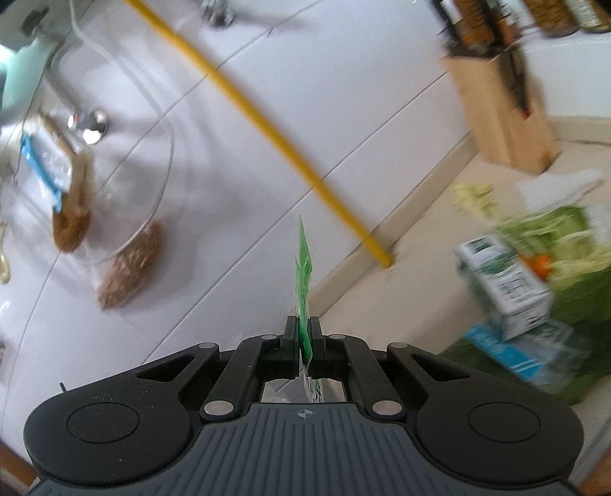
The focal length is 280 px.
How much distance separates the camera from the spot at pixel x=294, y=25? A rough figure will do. roughly 341 mm
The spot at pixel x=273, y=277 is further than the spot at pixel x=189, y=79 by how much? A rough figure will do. roughly 130 mm
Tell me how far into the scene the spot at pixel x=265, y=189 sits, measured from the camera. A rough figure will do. roughly 418 mm
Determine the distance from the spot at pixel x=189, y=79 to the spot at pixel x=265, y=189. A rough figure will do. roughly 212 mm
